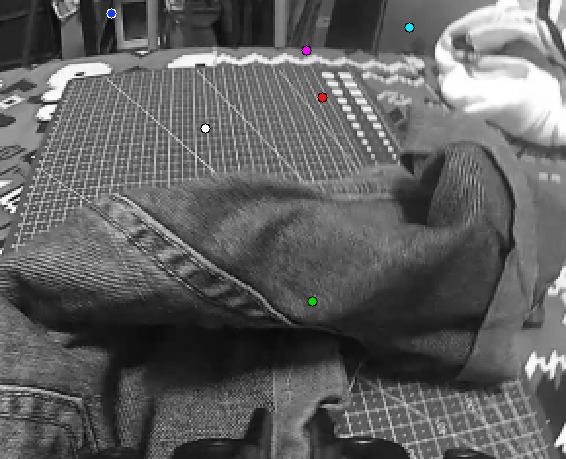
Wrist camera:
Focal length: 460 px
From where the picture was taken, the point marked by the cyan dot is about 1.450 m away.
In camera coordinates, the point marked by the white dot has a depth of 0.361 m.
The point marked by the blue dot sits 1.571 m from the camera.
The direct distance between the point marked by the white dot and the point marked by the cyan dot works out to 1.352 m.
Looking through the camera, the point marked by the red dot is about 0.414 m away.
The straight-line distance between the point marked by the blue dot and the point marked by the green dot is 1.808 m.
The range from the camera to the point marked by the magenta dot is 0.498 m.
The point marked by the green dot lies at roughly 0.149 m from the camera.
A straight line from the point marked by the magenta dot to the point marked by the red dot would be 0.118 m long.
